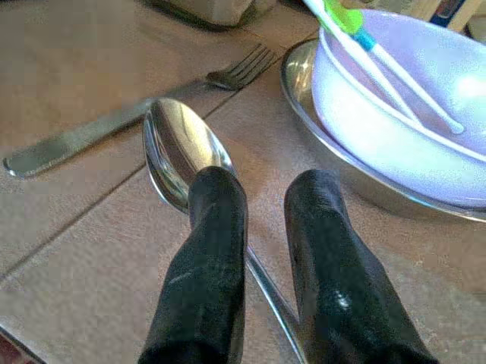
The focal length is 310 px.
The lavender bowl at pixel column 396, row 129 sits 12.6 cm from the camera.
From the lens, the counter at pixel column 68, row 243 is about 13.2 cm away.
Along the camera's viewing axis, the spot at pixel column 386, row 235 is 17.0 cm out.
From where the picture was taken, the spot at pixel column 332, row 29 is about 15.0 cm away.
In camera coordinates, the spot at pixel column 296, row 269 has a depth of 7.6 cm.
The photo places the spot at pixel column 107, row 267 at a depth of 12.9 cm.
